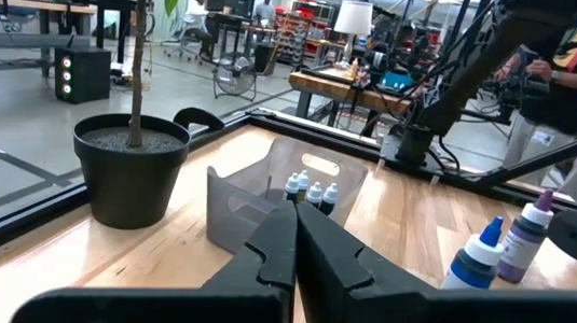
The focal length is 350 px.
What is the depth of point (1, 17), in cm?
275.5
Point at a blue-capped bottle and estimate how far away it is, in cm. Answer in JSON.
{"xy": [471, 274], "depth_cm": 30.6}
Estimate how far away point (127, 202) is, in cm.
36.0
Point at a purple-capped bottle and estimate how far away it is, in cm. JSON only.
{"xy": [526, 235], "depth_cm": 40.8}
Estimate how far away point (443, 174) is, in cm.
67.8
